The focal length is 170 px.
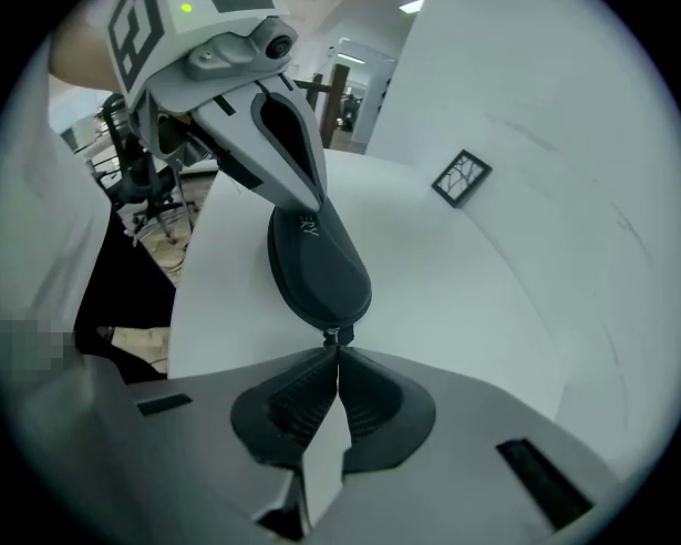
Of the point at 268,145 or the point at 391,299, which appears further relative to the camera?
the point at 391,299

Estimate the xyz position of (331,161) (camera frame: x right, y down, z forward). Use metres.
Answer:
(-0.022, -0.276, 0.368)

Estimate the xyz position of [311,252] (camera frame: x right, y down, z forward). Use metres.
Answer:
(-0.023, -0.016, 0.133)

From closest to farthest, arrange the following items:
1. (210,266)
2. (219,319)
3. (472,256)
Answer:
1. (219,319)
2. (210,266)
3. (472,256)

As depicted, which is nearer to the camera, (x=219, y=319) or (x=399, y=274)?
(x=219, y=319)

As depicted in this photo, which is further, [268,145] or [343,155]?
[343,155]

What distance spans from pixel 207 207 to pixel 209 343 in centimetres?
18.1

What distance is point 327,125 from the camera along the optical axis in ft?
4.802

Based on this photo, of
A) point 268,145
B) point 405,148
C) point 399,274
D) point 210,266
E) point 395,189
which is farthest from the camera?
point 405,148

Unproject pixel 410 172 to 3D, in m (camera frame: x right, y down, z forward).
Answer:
(0.234, -0.333, 0.483)

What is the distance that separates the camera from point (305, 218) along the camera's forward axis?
13.1 cm

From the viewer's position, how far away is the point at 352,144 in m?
3.293

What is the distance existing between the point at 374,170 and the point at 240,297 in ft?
1.446

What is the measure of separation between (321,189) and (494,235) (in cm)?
46.8

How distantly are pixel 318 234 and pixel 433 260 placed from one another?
204mm

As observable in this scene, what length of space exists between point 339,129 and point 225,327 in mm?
5084

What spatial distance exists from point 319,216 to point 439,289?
7.56 inches

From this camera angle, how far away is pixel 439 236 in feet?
0.965

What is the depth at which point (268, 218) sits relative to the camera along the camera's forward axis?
0.660 feet

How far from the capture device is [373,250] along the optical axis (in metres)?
0.229

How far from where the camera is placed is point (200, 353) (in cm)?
10.8

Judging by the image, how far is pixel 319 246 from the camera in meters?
0.135

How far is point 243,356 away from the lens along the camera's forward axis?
0.118 metres
